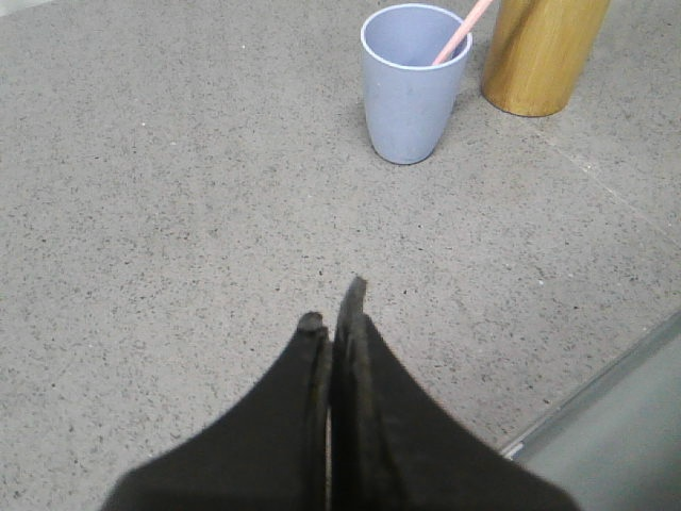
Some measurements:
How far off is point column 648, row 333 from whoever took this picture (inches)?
I'd estimate 13.6 in.
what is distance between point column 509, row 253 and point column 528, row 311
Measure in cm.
About 4.7 cm, straight-line.
